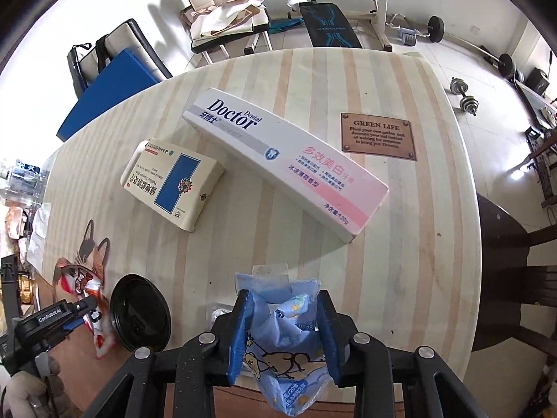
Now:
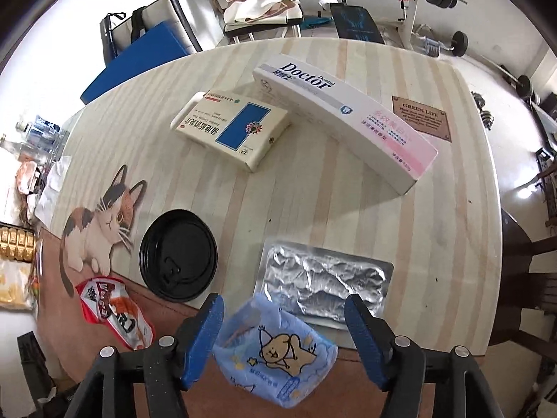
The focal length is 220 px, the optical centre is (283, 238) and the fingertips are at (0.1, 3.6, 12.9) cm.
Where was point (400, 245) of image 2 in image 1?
[345, 302]
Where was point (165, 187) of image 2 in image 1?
[124, 246]
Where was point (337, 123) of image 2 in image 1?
[263, 171]
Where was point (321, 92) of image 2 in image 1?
[246, 133]
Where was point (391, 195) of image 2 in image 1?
[335, 244]
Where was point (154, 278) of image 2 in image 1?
[125, 333]
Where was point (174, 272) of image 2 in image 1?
[140, 329]
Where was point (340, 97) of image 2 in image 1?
[266, 137]
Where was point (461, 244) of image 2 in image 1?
[426, 288]
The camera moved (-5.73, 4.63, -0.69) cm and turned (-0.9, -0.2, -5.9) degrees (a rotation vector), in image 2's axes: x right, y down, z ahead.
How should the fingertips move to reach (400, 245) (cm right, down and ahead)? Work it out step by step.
Match in image 1: (345, 302)
Lens distortion: too large to triangulate
Estimated depth ~ 17.4 cm
Right of the camera ~ 10.3 cm
Down from the camera ~ 0.6 cm
From the fingertips = (right, down, depth) - fingertips = (10.3, 0.6, 17.4) - (0.1, 3.6, 12.9) = (10.2, -3.0, 4.5) cm
Between the fingers? no
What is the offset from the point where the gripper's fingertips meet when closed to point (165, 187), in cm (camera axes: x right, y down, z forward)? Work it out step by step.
Match in image 1: (124, 246)
Lens distortion: too large to triangulate
Estimated depth ~ 22.6 cm
Right of the camera ~ -13.8 cm
Down from the camera ~ -6.0 cm
From the fingertips = (right, down, depth) - fingertips = (-13.8, -6.0, 22.6) - (0.1, 3.6, 12.9) = (-13.9, -9.6, 9.7) cm
Between the fingers? no
